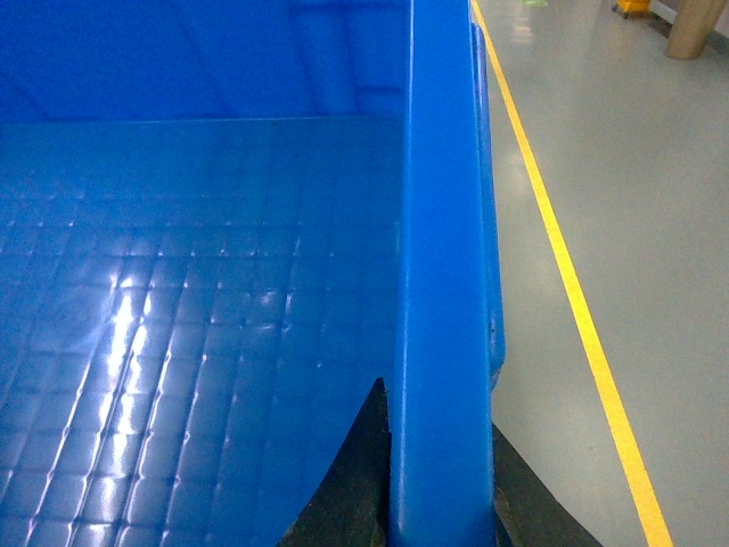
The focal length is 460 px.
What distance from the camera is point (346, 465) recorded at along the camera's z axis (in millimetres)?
70

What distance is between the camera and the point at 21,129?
0.329 m

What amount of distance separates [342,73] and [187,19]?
0.284 feet

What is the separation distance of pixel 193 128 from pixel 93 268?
11.3cm

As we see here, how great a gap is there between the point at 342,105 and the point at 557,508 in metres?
0.277

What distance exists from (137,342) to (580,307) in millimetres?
1500

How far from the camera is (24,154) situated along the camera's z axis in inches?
12.54

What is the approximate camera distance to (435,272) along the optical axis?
0.263 feet

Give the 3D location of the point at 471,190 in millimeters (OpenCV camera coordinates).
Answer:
(19, -18, 88)

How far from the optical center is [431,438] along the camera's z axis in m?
0.071

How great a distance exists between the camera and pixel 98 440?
9.25 inches

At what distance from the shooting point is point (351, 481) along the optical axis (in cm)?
6.7

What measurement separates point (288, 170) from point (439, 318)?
237 mm

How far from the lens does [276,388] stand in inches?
9.33

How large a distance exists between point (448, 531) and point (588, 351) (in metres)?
1.478

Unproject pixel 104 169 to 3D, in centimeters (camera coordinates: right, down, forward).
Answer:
(-18.2, -7.6, 30.8)

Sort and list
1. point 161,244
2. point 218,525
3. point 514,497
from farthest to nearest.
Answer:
point 161,244
point 218,525
point 514,497

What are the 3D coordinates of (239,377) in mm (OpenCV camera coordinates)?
(-70, 50, 241)

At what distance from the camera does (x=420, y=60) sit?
0.104 metres

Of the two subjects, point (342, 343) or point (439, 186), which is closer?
point (439, 186)

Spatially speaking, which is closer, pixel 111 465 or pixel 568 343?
pixel 111 465

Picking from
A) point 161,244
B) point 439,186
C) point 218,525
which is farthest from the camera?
point 161,244

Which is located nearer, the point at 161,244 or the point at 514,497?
the point at 514,497
